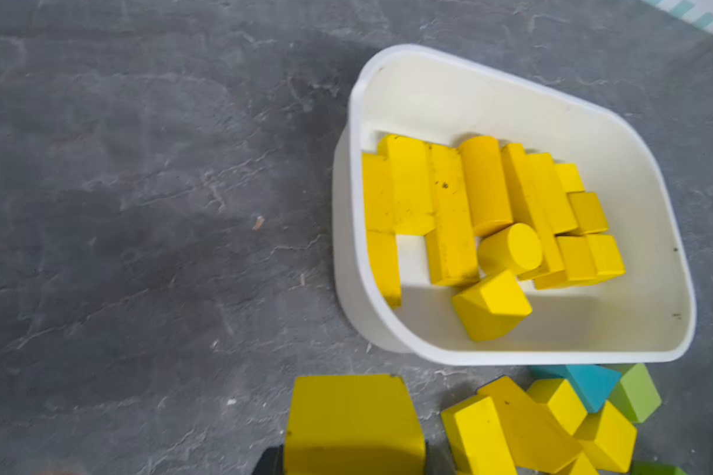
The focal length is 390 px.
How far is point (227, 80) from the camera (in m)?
0.242
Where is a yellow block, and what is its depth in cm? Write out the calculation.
Position in the image: (352, 437)
Endpoints: (284, 471), (423, 468)
Span in pixels = √((423 - 284)² + (471 - 468)²) = 139 px
Actual span ≈ 2.9 cm
Distance from the camera = focal length × actual span / span in pixels = 390 × 2.9 / 139 = 8.1 cm
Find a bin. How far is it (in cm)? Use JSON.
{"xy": [513, 85], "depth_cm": 24.5}
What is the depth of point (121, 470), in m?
0.168
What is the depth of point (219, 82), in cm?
24.0
